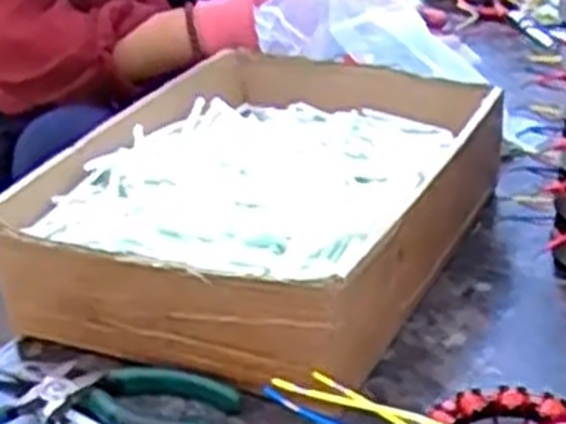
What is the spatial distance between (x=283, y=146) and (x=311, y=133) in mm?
43

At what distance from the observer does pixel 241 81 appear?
2.698 ft

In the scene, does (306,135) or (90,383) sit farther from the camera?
(306,135)

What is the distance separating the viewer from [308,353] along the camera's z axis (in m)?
0.550

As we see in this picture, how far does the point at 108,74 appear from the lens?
0.982 metres

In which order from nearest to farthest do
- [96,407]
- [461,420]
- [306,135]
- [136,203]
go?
[461,420], [96,407], [136,203], [306,135]

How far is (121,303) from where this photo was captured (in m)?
0.592

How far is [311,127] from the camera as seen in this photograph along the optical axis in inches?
30.59

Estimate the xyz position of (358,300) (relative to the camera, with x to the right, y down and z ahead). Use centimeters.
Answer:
(4.1, 4.8, 54.7)

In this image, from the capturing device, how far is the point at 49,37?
3.279ft

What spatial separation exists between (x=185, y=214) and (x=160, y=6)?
17.16 inches

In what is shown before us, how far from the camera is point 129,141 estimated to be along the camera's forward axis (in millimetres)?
694

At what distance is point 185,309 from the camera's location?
1.858ft

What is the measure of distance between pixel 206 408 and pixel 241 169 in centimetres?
17.6

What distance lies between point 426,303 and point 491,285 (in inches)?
2.16

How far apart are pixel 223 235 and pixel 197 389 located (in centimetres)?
9.0

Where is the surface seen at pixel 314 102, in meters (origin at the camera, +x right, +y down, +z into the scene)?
(0.026, -0.090, 0.826)

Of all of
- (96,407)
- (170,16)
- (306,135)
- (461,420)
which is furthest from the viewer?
(170,16)

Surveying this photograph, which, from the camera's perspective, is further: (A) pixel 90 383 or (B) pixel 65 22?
(B) pixel 65 22

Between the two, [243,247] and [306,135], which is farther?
[306,135]

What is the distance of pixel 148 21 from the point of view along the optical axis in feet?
3.221

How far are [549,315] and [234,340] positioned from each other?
0.693 feet

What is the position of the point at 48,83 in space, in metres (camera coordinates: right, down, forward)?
(-0.233, -0.128, 1.016)
